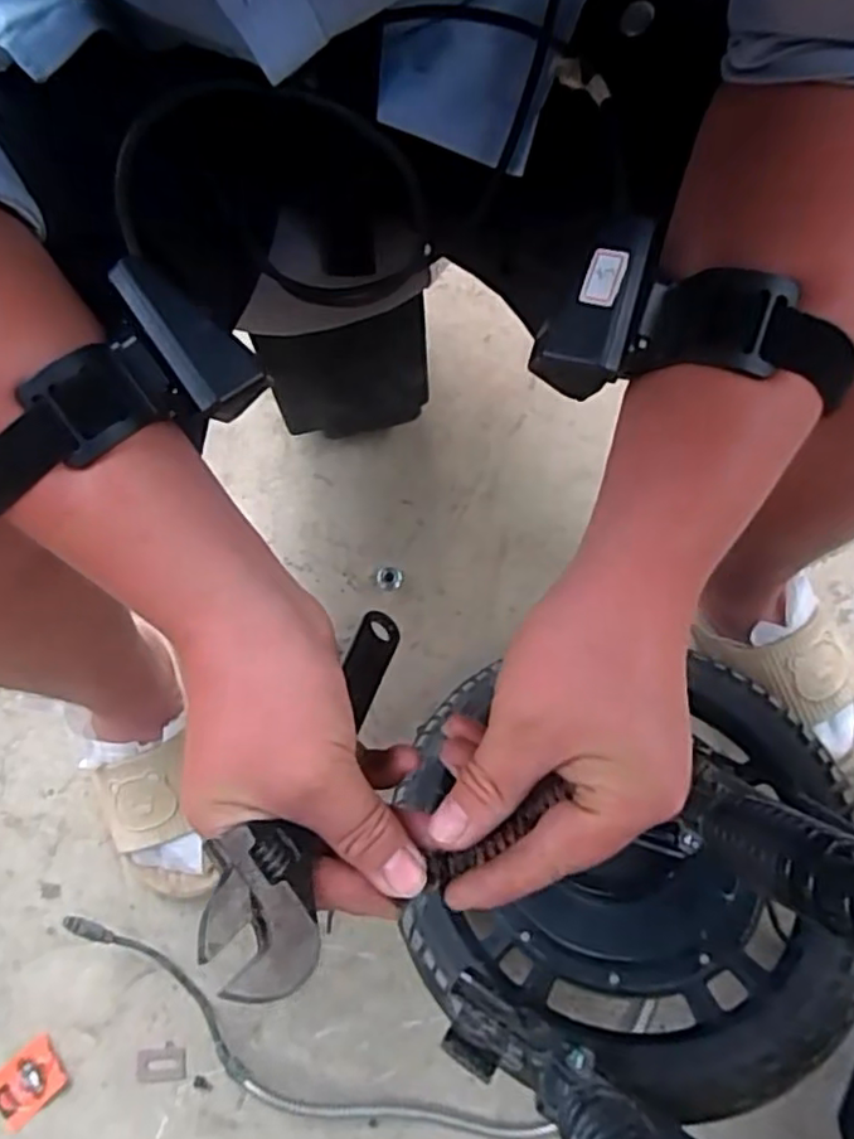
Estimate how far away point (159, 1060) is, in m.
0.704
